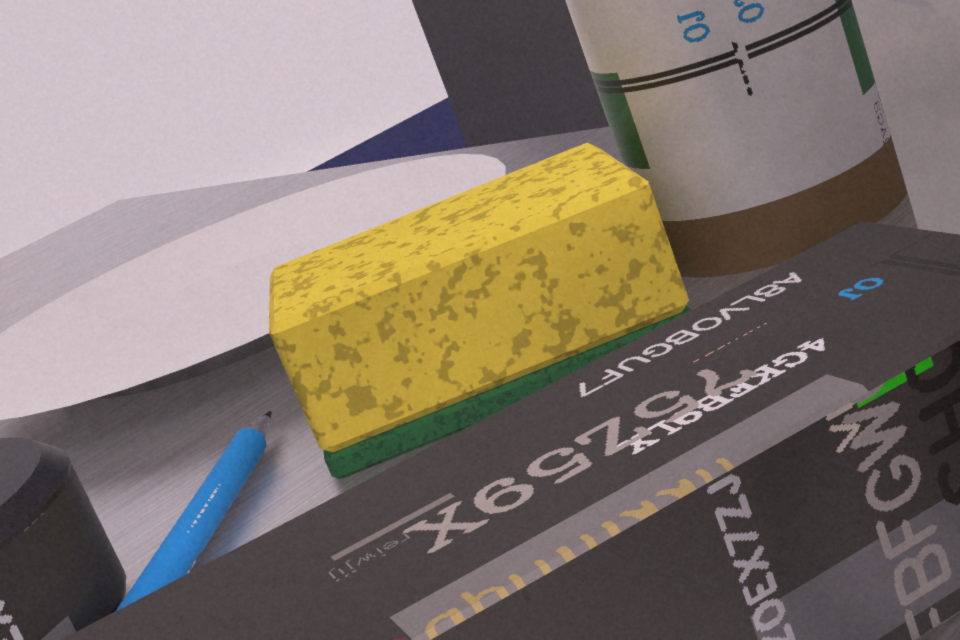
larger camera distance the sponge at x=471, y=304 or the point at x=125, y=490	point at x=125, y=490
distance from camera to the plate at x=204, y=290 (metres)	0.531
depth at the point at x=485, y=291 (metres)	0.315
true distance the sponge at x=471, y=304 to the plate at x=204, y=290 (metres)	0.236
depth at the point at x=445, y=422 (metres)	0.321
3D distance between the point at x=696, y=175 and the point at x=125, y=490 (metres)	0.158
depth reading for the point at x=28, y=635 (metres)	0.266
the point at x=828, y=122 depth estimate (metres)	0.341
